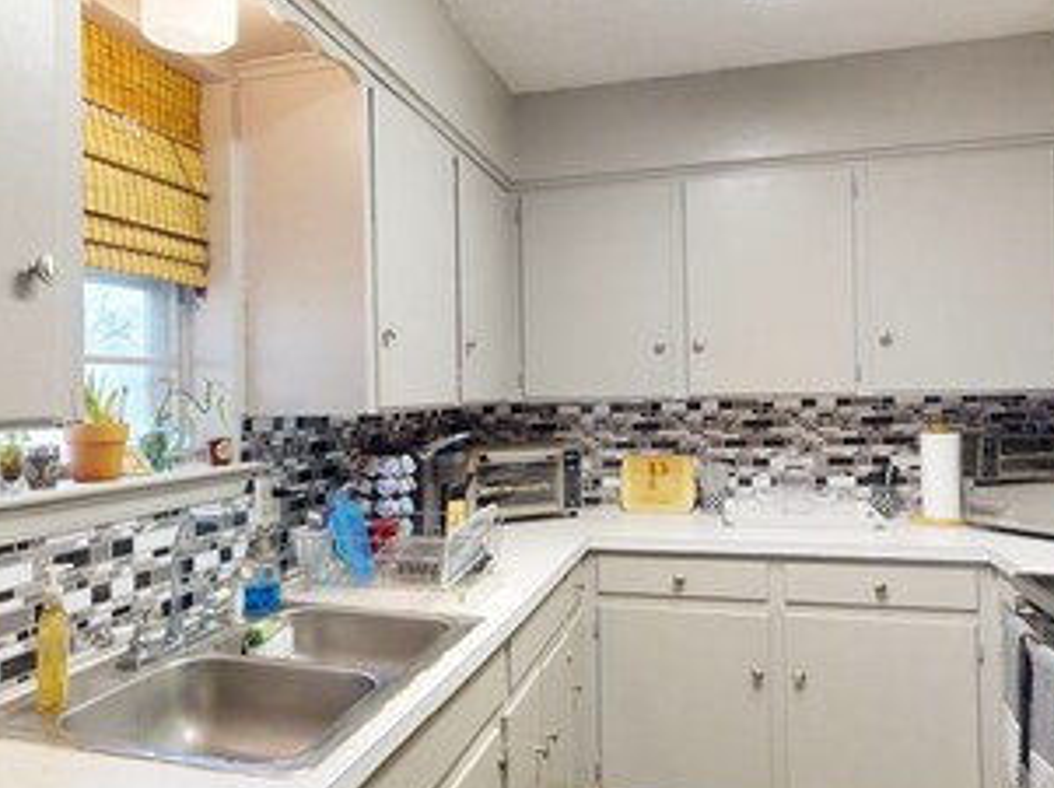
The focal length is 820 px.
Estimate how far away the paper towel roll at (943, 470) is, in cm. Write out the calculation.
Edge pixels: (940, 429), (942, 524)
True size ≈ 30.9 cm
Size in pixels = √((942 - 940)² + (524 - 429)²) = 95 px
Depth = focal length · true size / size in pixels = 820 · 30.9 / 95 = 266.7 cm
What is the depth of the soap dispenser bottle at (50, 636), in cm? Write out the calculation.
Edge pixels: (51, 572), (51, 717)
True size ≈ 21.6 cm
Size in pixels = 717 - 572 = 145 px
Depth = focal length · true size / size in pixels = 820 · 21.6 / 145 = 122.2 cm
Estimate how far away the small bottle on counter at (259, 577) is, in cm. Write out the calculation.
Edge pixels: (258, 535), (262, 619)
True size ≈ 17.4 cm
Size in pixels = √((262 - 258)² + (619 - 535)²) = 84 px
Depth = focal length · true size / size in pixels = 820 · 17.4 / 84 = 169.9 cm
